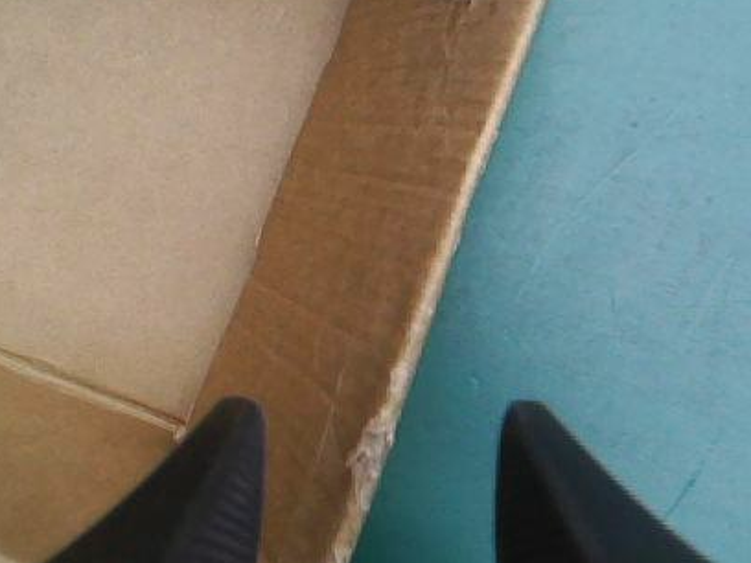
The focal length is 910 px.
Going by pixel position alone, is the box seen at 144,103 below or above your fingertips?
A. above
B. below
A.
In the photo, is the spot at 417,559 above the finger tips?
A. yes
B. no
B.
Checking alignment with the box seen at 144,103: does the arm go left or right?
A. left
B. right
A.
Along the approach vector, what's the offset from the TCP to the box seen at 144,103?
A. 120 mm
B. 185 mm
B.
